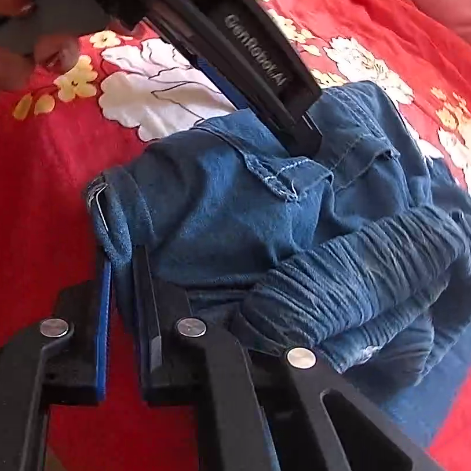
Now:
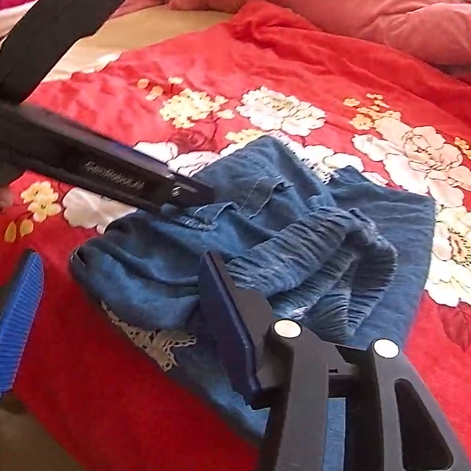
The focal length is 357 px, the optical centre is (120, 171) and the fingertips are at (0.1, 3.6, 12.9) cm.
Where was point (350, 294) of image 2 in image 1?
[433, 332]
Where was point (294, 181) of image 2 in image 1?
[399, 151]
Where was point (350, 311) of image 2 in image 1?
[429, 355]
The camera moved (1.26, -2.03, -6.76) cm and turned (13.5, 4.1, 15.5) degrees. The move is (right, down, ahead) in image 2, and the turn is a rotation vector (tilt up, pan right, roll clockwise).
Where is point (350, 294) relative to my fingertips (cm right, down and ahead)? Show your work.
In image 1: (433, 332)
Lens distortion: too large to triangulate
Depth by eye ≈ 16.5 cm
Right of the camera ≈ 13.2 cm
Down from the camera ≈ 7.1 cm
Offset = (right, down, depth) − fingertips = (13.2, 7.1, 16.5) − (0.1, 3.6, 12.9) = (13.1, 3.5, 3.6) cm
Is that point where the fingertips would close? no
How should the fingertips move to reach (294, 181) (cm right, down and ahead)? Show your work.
In image 1: (399, 151)
Lens distortion: too large to triangulate
Depth by eye ≈ 22.8 cm
Right of the camera ≈ 12.1 cm
Down from the camera ≈ 0.7 cm
Offset = (right, down, depth) − fingertips = (12.1, 0.7, 22.8) − (0.1, 3.6, 12.9) = (12.0, -2.9, 9.9) cm
Is that point where the fingertips would close? no
